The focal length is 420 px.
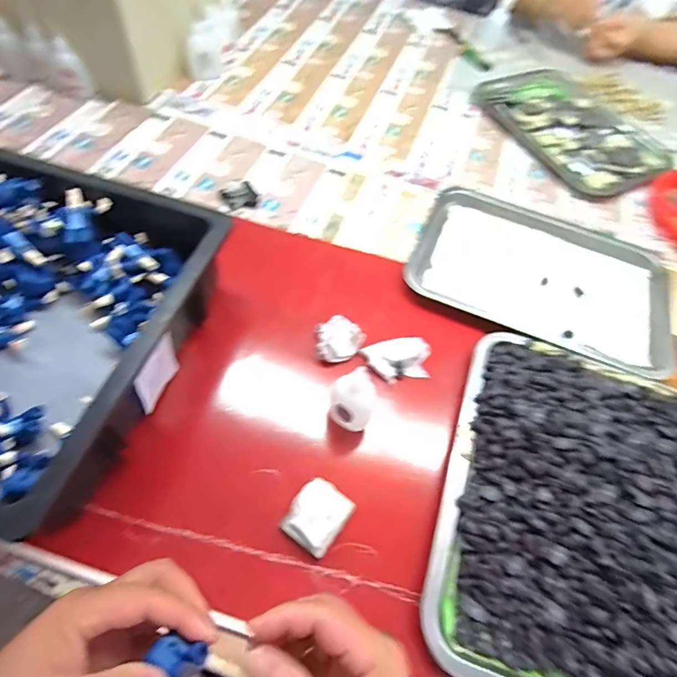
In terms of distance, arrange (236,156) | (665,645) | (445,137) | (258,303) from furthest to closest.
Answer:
(445,137)
(236,156)
(258,303)
(665,645)

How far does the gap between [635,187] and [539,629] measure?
0.64m

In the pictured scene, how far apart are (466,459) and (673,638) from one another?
18.6 centimetres

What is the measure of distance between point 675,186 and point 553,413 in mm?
505

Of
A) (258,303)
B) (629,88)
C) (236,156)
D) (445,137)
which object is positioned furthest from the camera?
(629,88)

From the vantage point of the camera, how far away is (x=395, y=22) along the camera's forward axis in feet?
2.92

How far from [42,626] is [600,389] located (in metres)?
0.48

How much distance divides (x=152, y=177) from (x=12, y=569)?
481 millimetres

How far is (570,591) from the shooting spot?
1.091 ft

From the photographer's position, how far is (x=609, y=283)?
1.762 feet

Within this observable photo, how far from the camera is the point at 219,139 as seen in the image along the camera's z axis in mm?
647

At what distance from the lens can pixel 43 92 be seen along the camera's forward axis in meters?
0.70

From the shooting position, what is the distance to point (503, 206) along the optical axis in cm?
60.8

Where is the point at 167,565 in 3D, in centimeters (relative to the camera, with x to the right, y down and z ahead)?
(-11.1, 14.7, 27.4)

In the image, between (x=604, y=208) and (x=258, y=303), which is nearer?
(x=258, y=303)

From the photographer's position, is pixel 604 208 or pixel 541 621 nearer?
pixel 541 621

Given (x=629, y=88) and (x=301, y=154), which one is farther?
(x=629, y=88)

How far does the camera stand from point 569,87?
800 millimetres

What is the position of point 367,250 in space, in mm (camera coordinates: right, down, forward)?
(37, -114, 546)

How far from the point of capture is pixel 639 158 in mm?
668

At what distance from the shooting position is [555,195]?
635 millimetres

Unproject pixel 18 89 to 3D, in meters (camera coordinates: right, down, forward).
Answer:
(-0.519, -0.403, 0.683)

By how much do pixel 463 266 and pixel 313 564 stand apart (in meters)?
0.38
